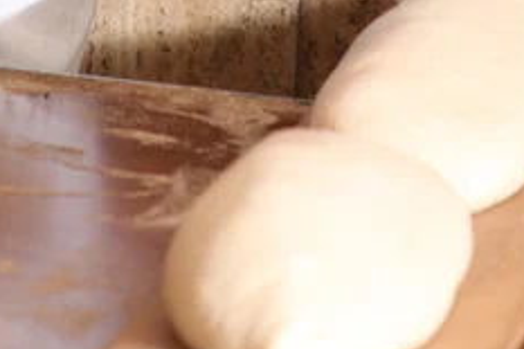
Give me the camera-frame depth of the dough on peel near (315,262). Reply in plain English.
Somewhere near 1.29 m.
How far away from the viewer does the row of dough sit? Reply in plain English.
Close to 1.46 m.
